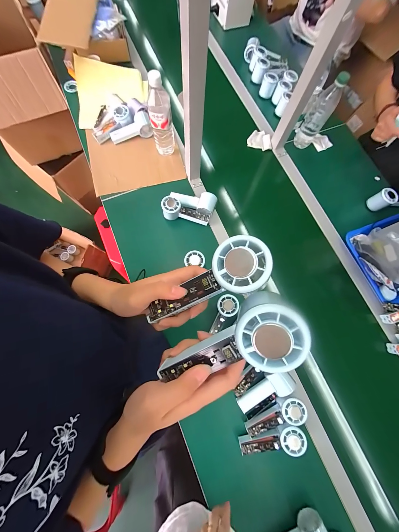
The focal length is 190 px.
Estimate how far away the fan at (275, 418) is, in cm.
46.6
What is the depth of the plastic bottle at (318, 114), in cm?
61.8
